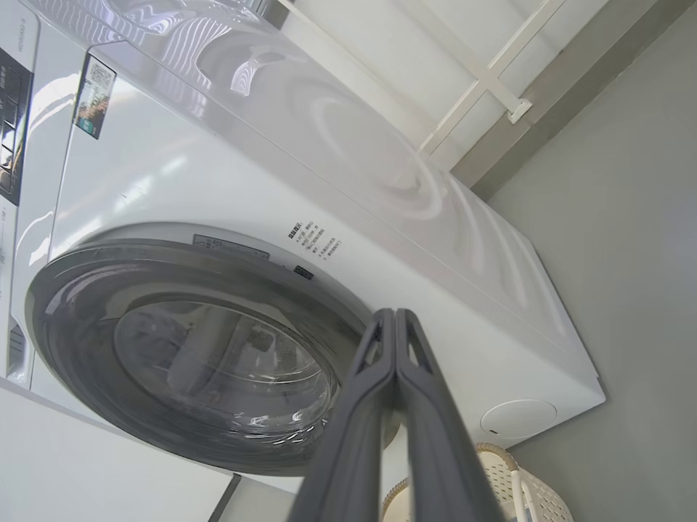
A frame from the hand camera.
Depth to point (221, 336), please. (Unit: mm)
approximately 536mm
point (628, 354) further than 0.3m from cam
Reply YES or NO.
YES
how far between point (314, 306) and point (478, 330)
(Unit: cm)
approximately 18.1cm
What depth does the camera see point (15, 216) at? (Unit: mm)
approximately 393mm
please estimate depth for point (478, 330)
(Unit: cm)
approximately 38.9cm
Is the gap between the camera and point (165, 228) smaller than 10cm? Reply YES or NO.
NO
